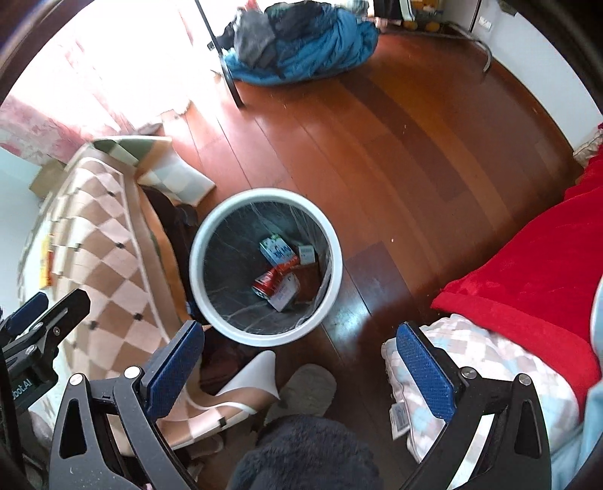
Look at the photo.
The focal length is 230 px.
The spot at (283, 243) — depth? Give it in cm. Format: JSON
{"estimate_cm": 50.6}
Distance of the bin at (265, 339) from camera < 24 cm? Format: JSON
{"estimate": false}
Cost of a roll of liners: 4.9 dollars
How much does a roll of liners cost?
A roll of liners costs 4.9 dollars.
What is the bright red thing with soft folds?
It looks like a red blanket or cloth.
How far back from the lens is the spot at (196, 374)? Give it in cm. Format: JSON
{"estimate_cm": 32.7}
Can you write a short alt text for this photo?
A two-jawed gripper is held above a room with a wooden floor, with fabric-covered furniture on either side.
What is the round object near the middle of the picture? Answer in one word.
Bin
